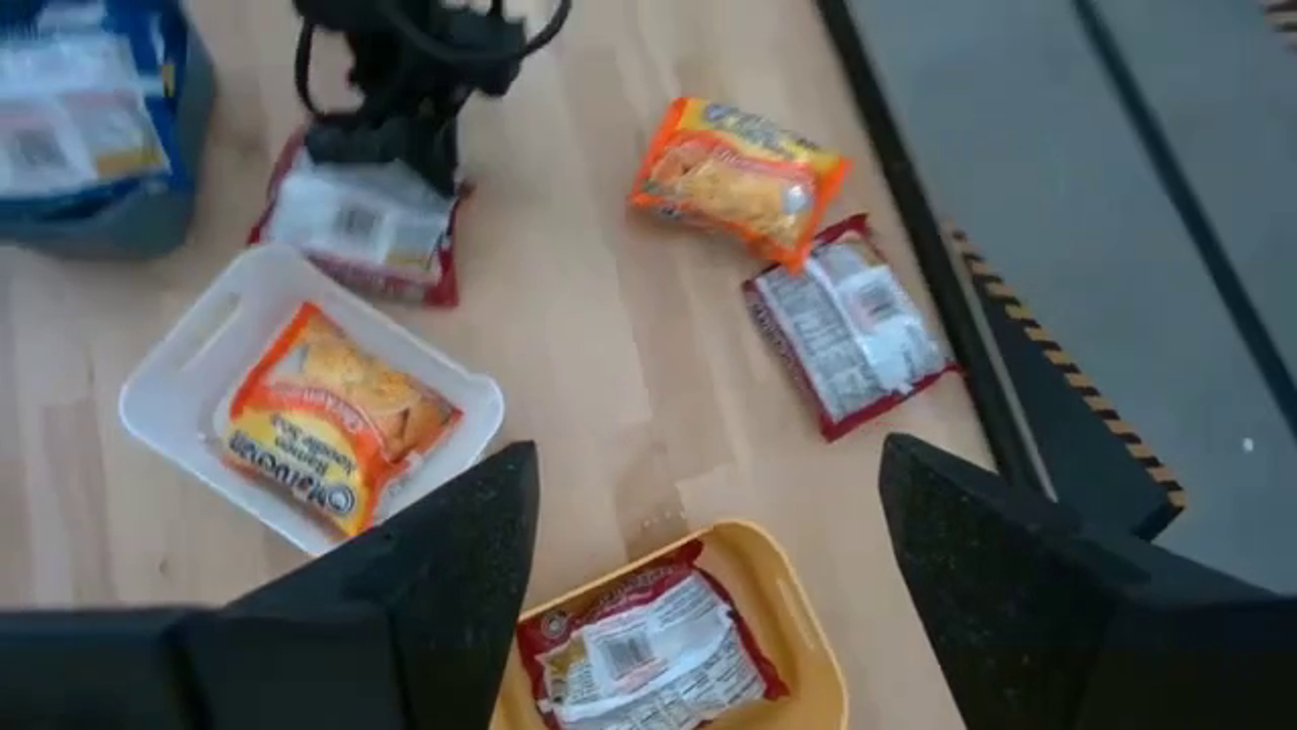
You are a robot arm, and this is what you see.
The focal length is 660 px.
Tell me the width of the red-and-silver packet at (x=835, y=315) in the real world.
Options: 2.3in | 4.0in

4.0in

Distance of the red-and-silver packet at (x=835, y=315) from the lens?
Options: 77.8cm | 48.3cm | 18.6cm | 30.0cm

48.3cm

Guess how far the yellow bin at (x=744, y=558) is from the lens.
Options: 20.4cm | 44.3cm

44.3cm

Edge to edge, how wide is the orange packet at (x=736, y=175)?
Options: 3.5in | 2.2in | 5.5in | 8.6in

5.5in

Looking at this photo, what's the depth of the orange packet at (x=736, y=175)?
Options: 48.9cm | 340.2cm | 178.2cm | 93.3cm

48.9cm

